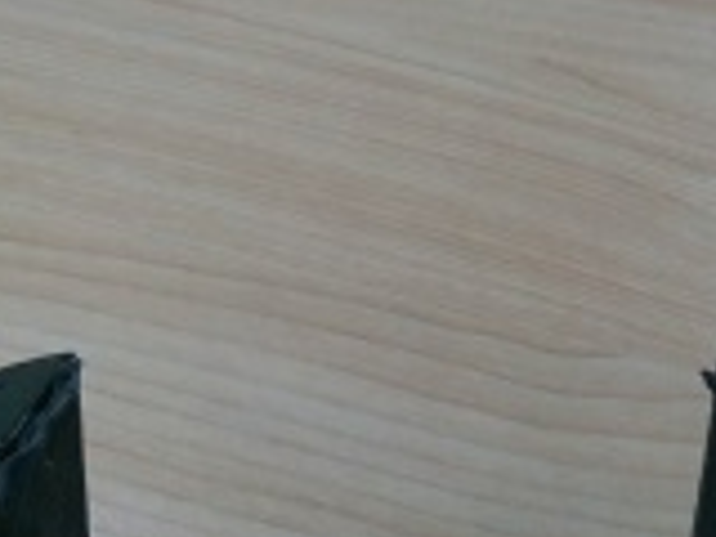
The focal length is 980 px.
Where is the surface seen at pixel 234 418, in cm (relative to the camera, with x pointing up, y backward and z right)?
(-2.8, -18.1, -2.3)

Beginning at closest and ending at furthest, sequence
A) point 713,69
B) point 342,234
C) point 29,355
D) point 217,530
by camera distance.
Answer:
point 217,530 < point 29,355 < point 342,234 < point 713,69

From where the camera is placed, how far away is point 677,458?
0.178 metres

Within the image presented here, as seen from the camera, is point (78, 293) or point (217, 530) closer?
point (217, 530)

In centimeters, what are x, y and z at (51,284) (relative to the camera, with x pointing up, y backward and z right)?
(-0.4, -20.4, -6.5)

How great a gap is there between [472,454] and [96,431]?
2.75 inches

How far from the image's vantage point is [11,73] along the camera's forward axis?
0.256 metres

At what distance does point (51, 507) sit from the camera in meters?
0.085

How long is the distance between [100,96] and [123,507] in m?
0.122

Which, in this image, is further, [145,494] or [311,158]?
[311,158]

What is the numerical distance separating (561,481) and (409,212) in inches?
2.91

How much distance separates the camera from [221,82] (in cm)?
25.5

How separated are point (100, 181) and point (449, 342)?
92 millimetres

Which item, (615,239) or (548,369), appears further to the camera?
(615,239)

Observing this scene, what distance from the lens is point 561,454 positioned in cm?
17.8

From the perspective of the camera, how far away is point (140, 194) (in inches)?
8.82

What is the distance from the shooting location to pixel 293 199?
224 millimetres

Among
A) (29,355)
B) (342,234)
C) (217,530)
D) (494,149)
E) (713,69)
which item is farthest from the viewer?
(713,69)

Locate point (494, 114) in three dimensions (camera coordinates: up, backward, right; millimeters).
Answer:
(38, -248, 34)

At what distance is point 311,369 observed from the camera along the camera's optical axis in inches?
7.48

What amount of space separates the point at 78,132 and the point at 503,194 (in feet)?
0.341

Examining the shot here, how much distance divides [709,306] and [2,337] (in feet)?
0.476

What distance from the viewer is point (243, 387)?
18.6 cm
